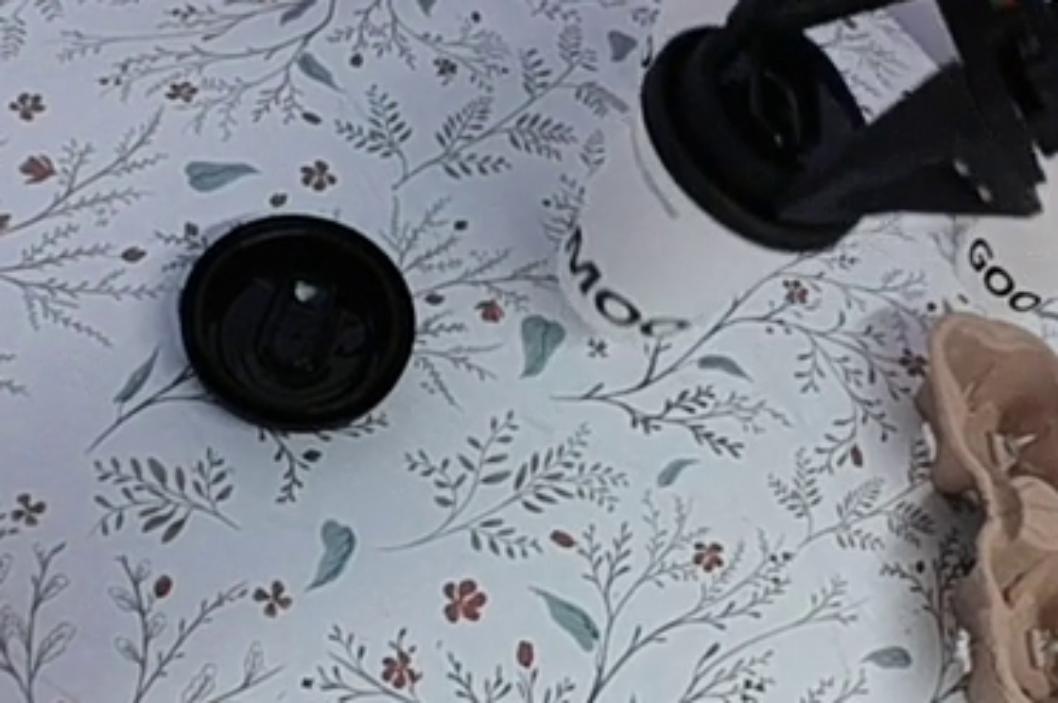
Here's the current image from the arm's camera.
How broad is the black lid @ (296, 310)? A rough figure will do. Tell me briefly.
Looks like 9 centimeters.

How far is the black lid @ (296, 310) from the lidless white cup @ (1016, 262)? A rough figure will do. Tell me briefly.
My estimate is 38 centimeters.

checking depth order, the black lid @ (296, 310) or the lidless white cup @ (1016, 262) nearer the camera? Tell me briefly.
That would be the black lid.

